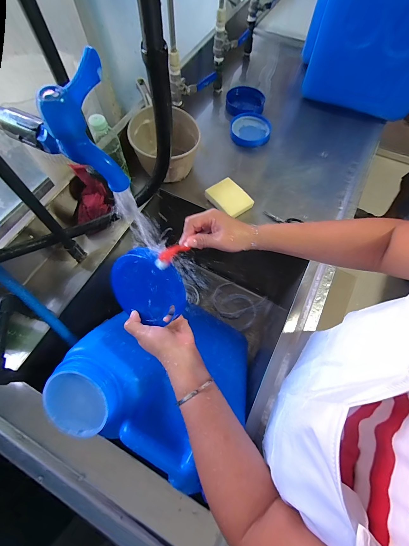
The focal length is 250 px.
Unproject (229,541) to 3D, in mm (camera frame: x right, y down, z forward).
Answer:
(28, 292, 270)

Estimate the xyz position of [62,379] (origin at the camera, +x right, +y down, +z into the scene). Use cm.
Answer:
(-21.3, 15.9, 37.2)

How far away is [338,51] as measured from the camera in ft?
2.197

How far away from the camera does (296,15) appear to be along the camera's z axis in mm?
1152

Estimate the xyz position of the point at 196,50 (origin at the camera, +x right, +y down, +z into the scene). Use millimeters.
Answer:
(-24, -689, 768)

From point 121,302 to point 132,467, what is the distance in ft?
0.971

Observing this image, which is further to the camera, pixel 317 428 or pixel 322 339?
pixel 322 339

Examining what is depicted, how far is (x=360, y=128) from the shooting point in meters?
0.777

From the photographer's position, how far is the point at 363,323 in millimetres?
286

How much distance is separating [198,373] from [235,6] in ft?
4.068

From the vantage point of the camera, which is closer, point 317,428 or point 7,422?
point 317,428

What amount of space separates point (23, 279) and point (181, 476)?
510mm

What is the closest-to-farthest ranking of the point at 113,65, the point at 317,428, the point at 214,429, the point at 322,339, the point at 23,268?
the point at 317,428 → the point at 214,429 → the point at 322,339 → the point at 23,268 → the point at 113,65

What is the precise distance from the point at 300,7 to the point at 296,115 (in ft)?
2.906

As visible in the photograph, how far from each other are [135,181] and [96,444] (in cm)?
60.3

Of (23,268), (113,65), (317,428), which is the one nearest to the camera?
(317,428)

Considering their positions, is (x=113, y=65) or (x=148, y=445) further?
(x=113, y=65)

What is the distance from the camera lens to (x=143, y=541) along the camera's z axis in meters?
0.374

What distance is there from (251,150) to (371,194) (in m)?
1.827

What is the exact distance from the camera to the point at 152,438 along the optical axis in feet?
1.234

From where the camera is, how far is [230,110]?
2.552 feet

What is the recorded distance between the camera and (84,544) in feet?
1.602

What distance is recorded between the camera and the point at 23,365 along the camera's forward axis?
489 mm
